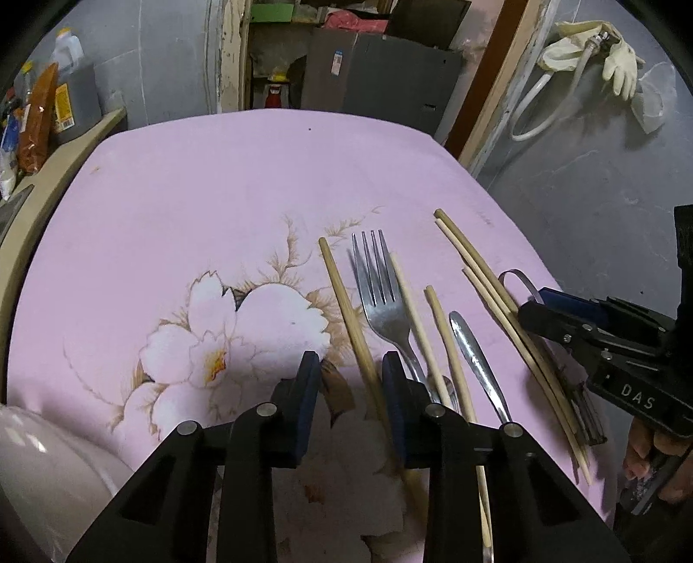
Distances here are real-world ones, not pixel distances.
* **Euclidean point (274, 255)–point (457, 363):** 12 cm.
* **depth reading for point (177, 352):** 11 cm.
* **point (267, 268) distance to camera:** 15 cm.
